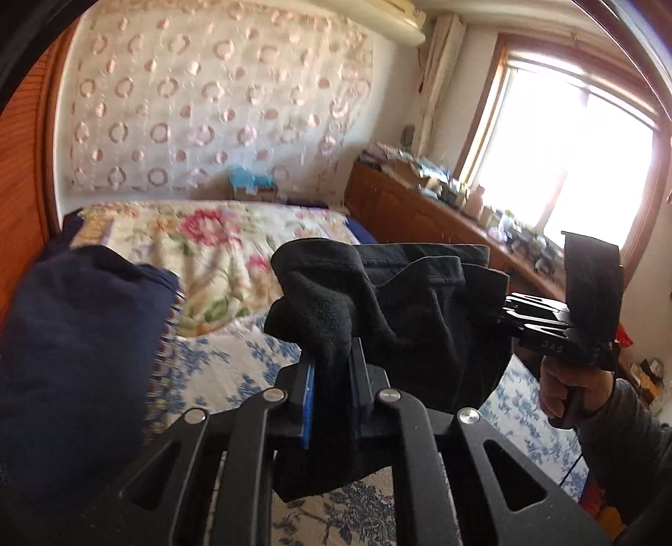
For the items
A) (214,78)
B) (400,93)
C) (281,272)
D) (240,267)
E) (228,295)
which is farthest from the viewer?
(400,93)

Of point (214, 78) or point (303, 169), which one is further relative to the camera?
point (303, 169)

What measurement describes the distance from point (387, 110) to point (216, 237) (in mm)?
1881

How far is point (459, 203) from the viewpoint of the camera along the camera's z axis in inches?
62.93

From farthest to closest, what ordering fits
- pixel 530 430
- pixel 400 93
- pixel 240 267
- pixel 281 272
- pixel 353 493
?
pixel 400 93 → pixel 240 267 → pixel 530 430 → pixel 353 493 → pixel 281 272

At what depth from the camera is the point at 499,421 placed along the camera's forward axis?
268mm

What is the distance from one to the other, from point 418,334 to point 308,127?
76.98 inches

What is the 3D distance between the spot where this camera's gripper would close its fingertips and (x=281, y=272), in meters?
0.047

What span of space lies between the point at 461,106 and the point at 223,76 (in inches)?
69.41

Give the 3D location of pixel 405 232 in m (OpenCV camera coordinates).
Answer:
(0.489, -0.325, 1.710)

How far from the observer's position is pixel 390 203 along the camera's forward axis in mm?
1796

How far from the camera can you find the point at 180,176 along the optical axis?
1.472 metres

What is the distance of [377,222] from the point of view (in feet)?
6.374

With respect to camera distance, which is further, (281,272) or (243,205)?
(243,205)

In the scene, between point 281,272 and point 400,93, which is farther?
point 400,93

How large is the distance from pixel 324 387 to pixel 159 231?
101.1cm

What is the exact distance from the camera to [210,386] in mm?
220

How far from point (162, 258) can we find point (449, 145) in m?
2.033

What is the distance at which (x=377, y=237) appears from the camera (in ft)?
6.417

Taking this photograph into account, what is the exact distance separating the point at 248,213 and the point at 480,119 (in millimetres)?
1754

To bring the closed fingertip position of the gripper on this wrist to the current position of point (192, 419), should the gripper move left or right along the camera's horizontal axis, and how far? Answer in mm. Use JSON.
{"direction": "left", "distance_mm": 41}

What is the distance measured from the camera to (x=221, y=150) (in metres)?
1.531

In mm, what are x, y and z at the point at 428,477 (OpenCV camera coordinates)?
(20, 43, 40)

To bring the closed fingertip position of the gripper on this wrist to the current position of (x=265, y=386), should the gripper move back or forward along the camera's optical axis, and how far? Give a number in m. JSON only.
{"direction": "forward", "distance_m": 0.112}

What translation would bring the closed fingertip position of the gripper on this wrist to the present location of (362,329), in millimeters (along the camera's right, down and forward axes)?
(15, -8, 3)

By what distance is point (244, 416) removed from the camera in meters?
0.062

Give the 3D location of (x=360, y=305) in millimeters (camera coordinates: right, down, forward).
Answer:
(14, 14, 135)
